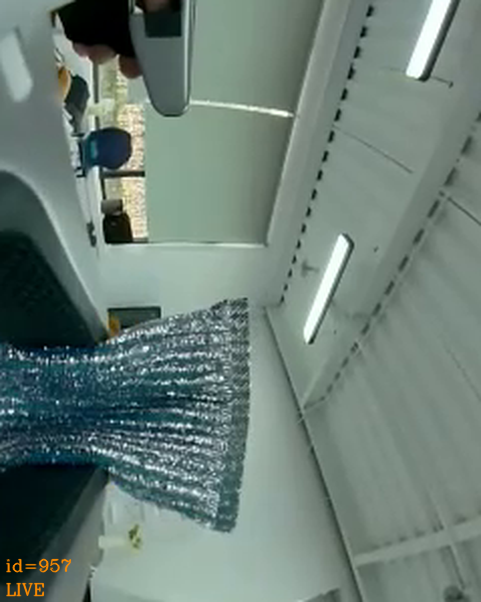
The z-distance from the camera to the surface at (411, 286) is 2.09 meters.
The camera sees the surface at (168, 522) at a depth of 2.18 meters.
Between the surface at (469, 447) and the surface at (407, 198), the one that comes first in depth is the surface at (469, 447).
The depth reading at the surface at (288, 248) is 4.21 meters.
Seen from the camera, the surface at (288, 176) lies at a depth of 3.68 meters.
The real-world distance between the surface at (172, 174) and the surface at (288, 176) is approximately 1.33 meters.
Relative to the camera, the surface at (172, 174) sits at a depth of 3.60 meters.
